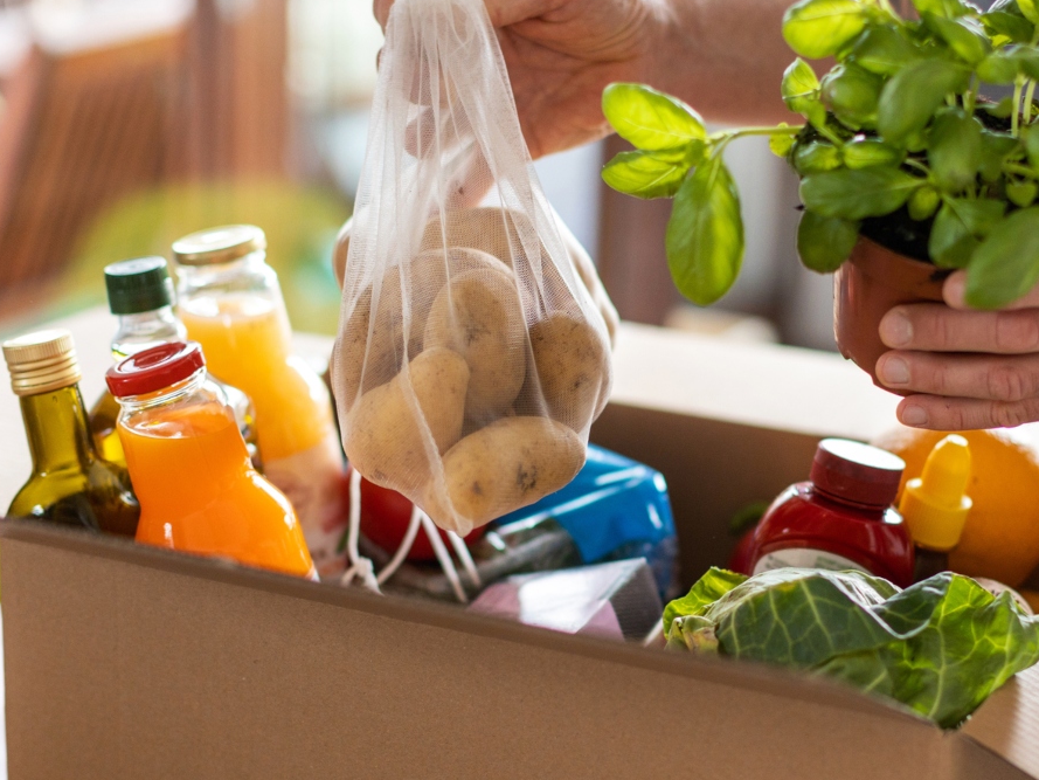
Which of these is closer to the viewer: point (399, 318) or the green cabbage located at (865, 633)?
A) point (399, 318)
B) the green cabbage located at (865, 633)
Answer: B) the green cabbage located at (865, 633)
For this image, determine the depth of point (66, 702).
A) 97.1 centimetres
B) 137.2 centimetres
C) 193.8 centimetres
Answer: A) 97.1 centimetres
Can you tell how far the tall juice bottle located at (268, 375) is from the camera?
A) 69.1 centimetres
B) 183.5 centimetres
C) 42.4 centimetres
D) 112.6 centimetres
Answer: D) 112.6 centimetres
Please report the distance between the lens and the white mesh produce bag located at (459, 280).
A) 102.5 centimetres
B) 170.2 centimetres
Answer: A) 102.5 centimetres
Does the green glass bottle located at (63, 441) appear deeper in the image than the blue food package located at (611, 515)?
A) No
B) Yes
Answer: A) No
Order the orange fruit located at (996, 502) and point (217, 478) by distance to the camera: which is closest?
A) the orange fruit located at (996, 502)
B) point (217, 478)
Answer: B) point (217, 478)
